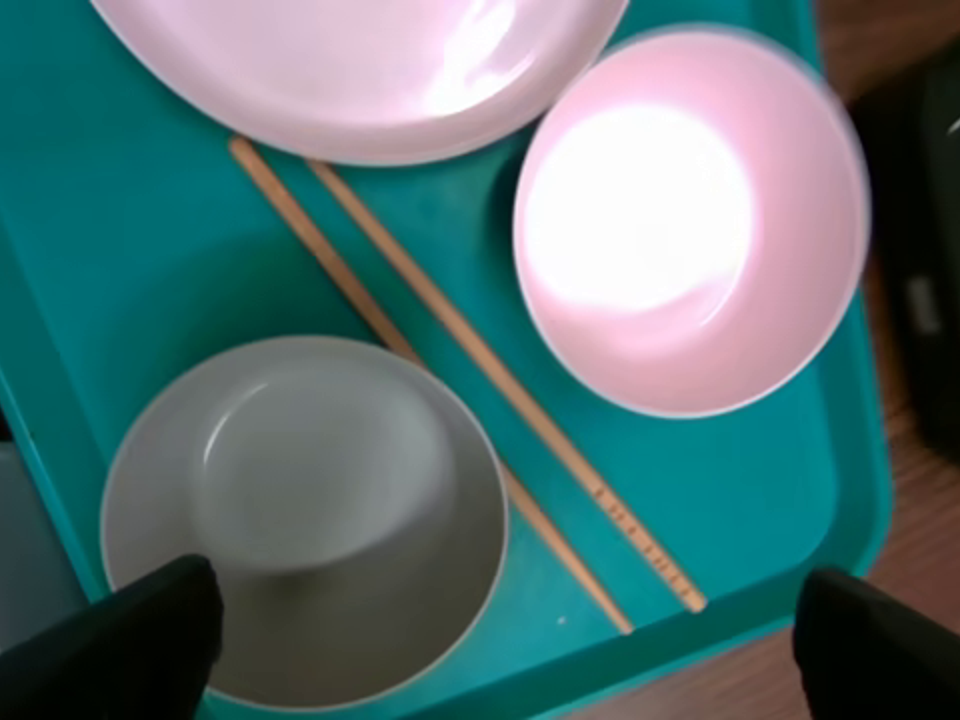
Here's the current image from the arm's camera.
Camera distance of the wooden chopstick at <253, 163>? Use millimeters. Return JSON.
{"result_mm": 220}
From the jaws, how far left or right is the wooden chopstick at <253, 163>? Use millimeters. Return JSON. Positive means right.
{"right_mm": -87}
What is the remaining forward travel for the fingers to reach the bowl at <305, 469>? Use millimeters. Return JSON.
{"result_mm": 127}
